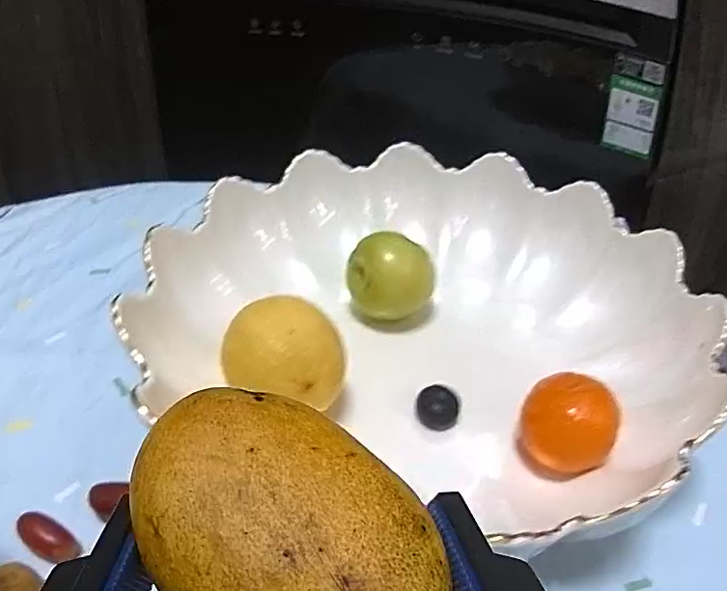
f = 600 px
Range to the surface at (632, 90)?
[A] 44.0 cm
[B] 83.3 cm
[A] 44.0 cm
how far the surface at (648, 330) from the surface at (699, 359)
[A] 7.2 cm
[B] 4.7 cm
[B] 4.7 cm
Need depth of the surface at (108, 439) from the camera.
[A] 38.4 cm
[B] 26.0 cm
[B] 26.0 cm
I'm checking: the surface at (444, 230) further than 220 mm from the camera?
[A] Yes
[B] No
[A] Yes
